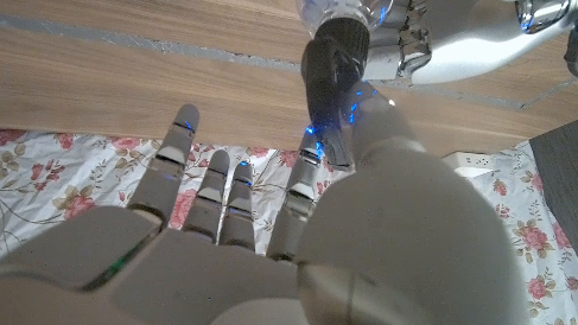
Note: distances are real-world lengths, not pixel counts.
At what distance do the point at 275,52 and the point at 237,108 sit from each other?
0.454ft

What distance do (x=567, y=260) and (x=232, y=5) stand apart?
108.4 cm

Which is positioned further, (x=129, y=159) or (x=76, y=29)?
(x=129, y=159)

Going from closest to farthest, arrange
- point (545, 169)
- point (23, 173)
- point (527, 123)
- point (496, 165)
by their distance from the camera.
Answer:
point (23, 173) → point (527, 123) → point (496, 165) → point (545, 169)

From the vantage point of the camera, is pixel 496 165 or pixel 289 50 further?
pixel 496 165

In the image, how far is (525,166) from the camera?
0.851m

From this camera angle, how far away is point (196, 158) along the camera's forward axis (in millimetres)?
575

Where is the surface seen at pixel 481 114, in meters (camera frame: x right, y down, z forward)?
(0.411, -0.093, 0.606)

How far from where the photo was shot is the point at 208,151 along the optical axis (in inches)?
23.24

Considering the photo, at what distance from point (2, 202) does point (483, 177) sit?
119.0 centimetres

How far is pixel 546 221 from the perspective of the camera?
2.628ft

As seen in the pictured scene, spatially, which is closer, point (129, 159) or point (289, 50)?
point (289, 50)

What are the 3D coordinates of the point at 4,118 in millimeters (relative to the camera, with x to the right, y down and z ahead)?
(-489, -70, 432)

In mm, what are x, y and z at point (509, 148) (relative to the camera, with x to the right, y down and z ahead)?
(682, -35, 874)

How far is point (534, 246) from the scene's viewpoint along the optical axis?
78.6cm

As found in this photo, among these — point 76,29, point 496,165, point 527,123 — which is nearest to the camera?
point 76,29

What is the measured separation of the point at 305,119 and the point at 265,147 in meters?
0.137

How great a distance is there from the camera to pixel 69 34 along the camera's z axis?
0.316 meters

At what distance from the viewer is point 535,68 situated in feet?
1.582

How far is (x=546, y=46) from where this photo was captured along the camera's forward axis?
439 mm

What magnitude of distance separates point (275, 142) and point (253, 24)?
306mm

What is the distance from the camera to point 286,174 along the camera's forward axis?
2.079 ft

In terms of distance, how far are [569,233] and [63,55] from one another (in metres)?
2.305
